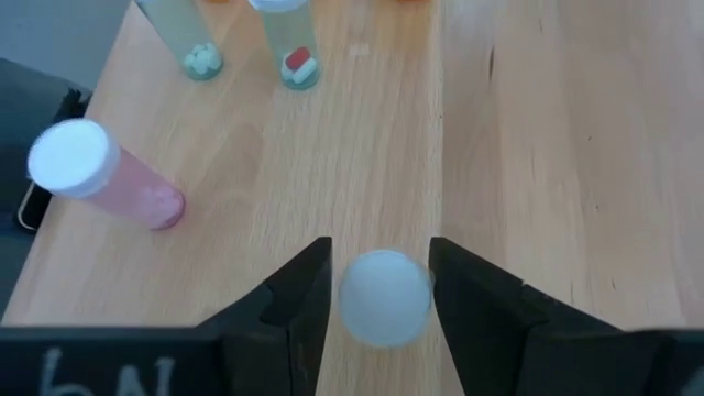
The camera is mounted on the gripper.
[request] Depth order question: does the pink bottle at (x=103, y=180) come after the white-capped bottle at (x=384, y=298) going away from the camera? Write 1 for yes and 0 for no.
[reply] 1
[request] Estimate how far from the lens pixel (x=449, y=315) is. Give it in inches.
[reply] 3.6
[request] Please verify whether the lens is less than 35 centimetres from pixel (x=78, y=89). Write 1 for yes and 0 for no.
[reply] 1
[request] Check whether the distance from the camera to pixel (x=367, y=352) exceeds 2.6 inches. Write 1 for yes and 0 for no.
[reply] 1
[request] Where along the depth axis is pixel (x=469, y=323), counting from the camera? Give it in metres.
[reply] 0.081
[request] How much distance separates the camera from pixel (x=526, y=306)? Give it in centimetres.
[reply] 6.6
